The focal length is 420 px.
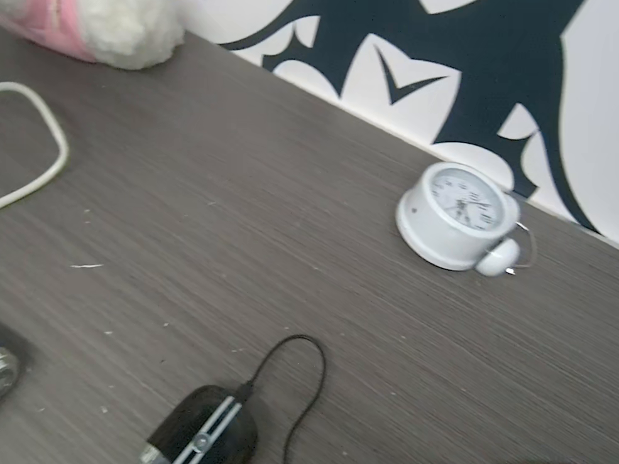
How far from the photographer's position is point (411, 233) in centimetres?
39.1

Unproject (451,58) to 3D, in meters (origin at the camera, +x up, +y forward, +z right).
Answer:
(0.165, 0.469, 0.141)

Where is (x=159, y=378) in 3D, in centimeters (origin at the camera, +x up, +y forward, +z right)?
(-9.8, 28.4, -10.8)

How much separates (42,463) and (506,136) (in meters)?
0.50

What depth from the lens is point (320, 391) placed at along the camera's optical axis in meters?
0.31

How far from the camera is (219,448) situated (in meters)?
0.23

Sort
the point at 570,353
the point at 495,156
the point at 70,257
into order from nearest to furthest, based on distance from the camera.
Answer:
the point at 70,257 → the point at 570,353 → the point at 495,156

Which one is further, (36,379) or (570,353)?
(570,353)

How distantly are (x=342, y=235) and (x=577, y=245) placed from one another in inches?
9.37

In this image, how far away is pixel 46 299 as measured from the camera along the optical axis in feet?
0.98

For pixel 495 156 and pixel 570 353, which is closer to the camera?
pixel 570 353

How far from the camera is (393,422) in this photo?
1.000 feet

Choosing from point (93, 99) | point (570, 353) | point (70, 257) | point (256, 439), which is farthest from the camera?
point (93, 99)

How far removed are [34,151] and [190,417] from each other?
30.3cm

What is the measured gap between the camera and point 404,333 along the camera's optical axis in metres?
0.35

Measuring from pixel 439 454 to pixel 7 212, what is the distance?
1.274ft

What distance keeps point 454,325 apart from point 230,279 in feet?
0.62

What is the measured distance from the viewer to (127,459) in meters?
0.25

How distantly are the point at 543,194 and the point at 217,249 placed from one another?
363mm

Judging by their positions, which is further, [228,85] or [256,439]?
[228,85]

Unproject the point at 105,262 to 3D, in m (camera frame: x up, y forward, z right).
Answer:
(-0.024, 0.329, -0.170)

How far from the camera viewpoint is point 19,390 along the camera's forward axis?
0.843 feet

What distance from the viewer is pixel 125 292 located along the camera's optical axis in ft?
1.04
